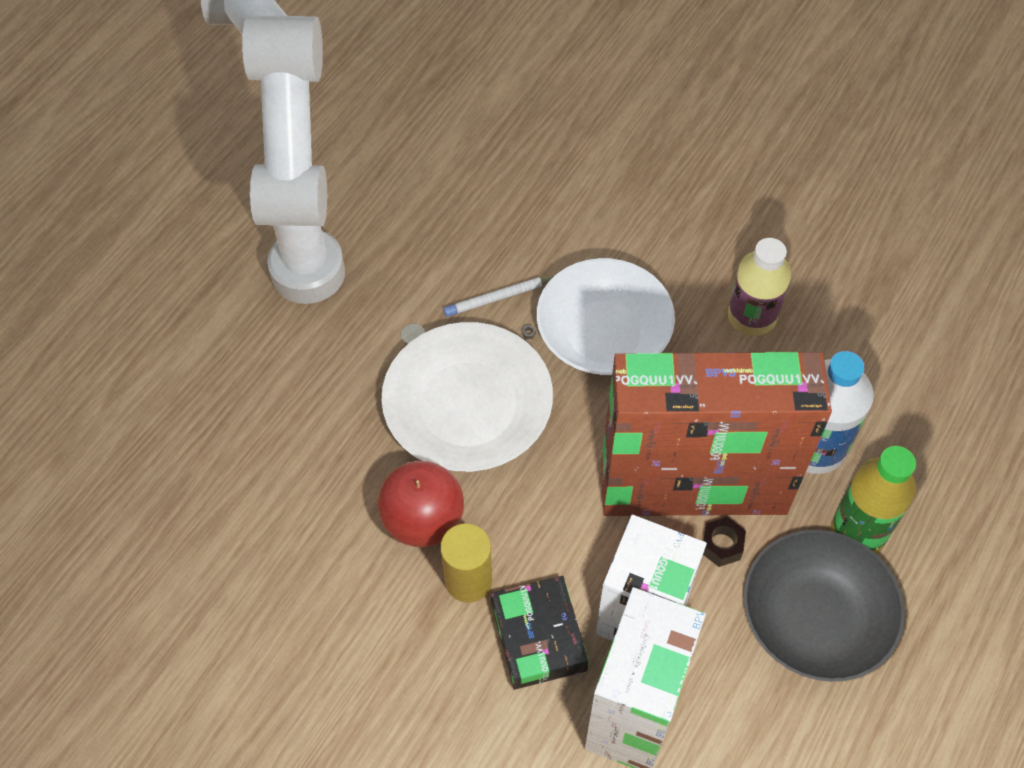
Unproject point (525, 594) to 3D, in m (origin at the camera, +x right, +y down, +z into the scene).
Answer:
(0.012, 0.193, 1.194)

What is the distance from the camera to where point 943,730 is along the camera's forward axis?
3.809ft

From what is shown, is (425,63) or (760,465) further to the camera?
(425,63)

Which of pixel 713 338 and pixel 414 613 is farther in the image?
pixel 713 338

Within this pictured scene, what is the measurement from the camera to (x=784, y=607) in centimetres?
121.4

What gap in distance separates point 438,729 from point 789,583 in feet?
1.16

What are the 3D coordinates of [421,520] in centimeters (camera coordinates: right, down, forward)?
(-8.3, 12.5, 119.3)

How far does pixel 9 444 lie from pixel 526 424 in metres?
0.52

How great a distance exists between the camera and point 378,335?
4.492 feet

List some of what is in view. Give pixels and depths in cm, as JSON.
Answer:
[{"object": "plate", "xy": [467, 396], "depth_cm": 132.8}, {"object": "nut", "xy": [729, 531], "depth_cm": 124.4}]

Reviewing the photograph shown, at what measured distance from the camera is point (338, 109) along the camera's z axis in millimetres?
1524

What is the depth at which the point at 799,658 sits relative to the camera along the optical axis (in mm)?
1184

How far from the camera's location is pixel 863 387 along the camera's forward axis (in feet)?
3.92

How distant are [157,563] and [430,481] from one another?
0.28m

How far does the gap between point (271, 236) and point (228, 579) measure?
40.0cm

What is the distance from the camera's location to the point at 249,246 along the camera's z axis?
56.18 inches

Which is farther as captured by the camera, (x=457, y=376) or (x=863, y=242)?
(x=863, y=242)

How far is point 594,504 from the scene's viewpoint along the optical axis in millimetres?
1272
